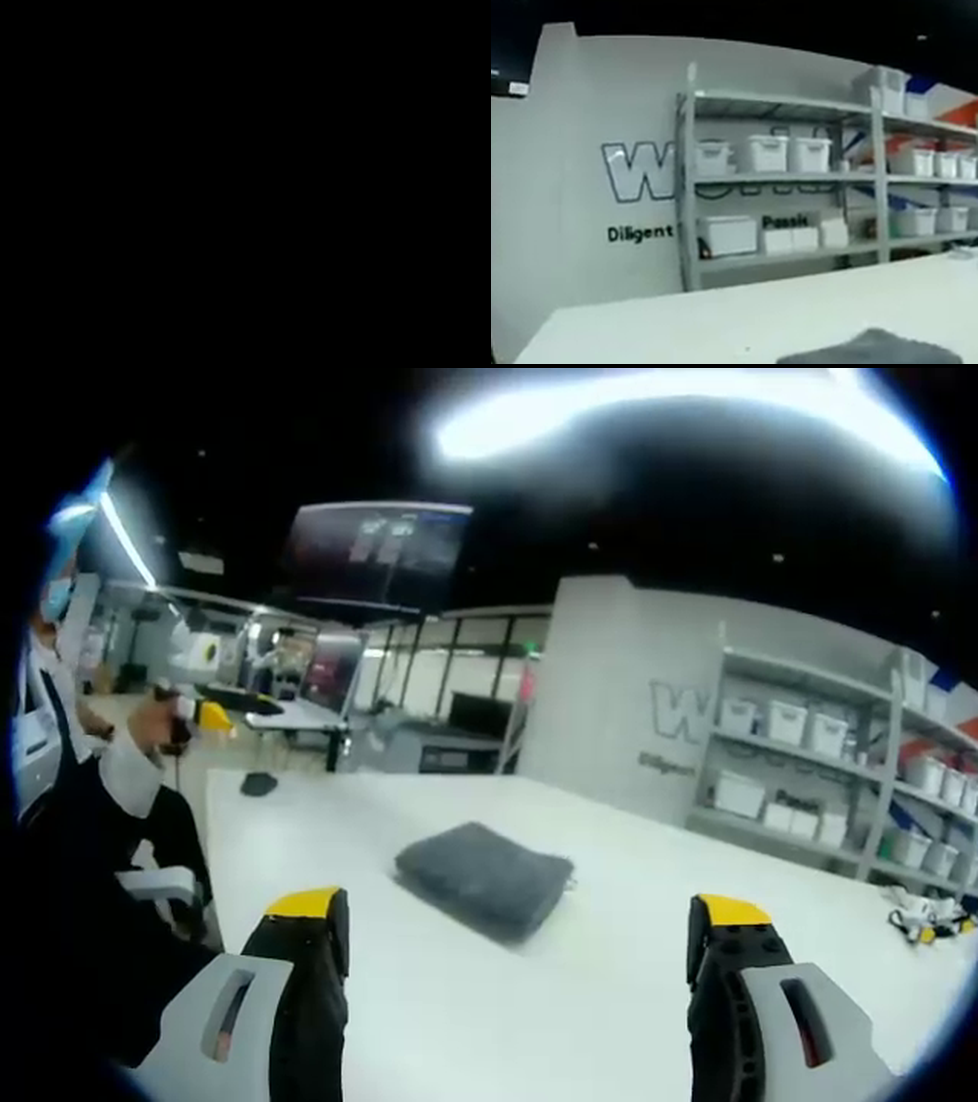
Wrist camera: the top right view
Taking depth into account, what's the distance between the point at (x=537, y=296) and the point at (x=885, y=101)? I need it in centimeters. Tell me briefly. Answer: My estimate is 342 cm.
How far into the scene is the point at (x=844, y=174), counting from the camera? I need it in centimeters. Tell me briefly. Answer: Roughly 273 cm.
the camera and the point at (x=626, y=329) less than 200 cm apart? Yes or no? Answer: yes
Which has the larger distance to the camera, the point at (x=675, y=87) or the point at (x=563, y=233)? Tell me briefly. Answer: The point at (x=675, y=87), it's more distant.
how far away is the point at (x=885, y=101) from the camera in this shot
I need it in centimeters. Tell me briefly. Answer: Roughly 305 cm.
